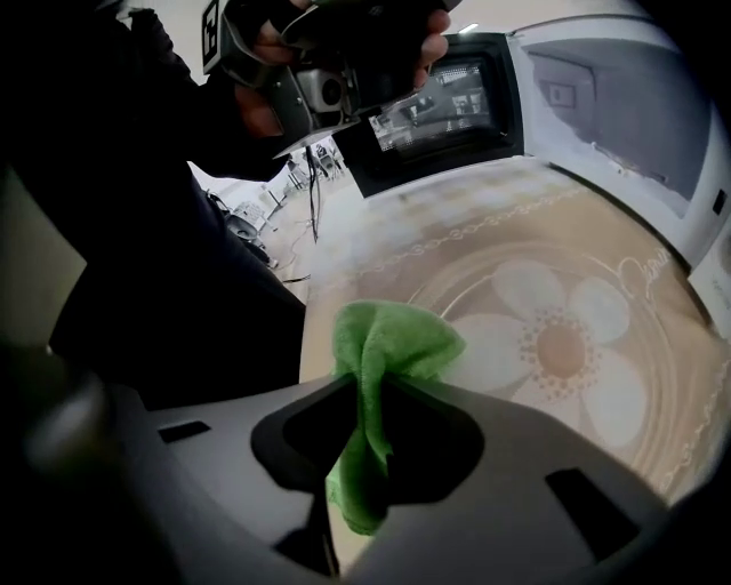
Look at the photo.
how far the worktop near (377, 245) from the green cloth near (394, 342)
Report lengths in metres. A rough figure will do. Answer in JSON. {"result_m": 0.16}
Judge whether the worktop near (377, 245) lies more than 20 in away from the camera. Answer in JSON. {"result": false}
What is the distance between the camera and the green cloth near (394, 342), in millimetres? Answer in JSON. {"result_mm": 111}
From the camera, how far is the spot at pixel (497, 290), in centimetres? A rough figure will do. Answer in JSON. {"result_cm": 13}
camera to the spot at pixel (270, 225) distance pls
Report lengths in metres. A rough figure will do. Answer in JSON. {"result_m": 3.75}
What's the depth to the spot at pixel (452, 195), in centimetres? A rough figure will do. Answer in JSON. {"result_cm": 24}
